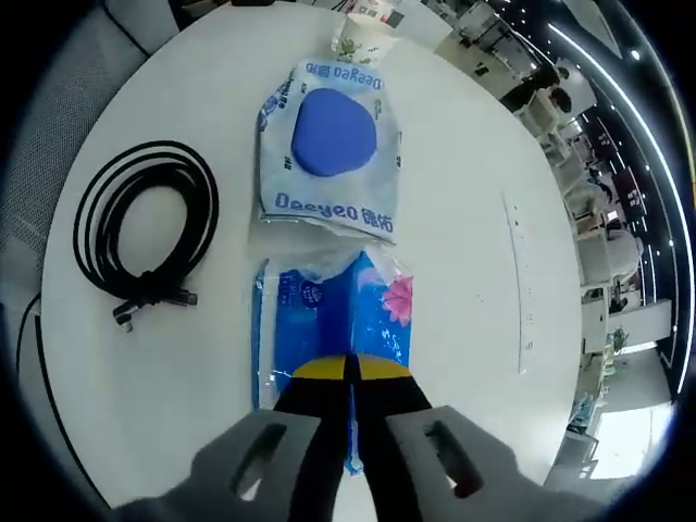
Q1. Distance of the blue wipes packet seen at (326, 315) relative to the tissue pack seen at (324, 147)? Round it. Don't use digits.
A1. thirteen centimetres

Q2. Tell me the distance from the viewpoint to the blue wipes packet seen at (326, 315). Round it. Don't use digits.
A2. twelve centimetres

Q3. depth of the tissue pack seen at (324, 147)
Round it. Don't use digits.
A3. seventeen centimetres

